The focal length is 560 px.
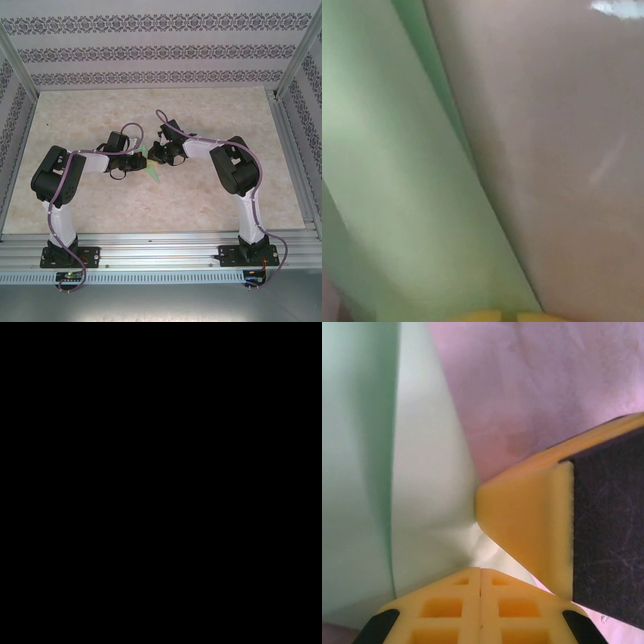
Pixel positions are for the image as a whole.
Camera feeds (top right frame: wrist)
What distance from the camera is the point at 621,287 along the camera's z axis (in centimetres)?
7.8

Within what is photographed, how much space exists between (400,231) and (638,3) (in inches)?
2.17

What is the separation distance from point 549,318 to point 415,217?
2.7 centimetres

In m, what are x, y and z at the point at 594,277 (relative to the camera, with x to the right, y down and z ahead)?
(0.016, 0.016, 0.080)

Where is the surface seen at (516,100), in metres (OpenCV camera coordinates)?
(0.005, -0.009, 0.081)

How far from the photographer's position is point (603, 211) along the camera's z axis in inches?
2.99

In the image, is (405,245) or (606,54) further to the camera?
(405,245)

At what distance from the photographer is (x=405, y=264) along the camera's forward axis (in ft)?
0.330

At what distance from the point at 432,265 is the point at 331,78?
0.035 meters

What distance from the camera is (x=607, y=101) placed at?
0.232 ft

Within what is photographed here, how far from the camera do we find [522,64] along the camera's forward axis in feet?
0.257

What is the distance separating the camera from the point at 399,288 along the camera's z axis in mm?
106

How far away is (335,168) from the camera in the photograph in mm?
97

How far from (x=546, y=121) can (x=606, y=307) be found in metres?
0.028

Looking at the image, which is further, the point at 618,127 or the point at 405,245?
the point at 405,245

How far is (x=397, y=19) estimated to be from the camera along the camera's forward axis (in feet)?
0.279
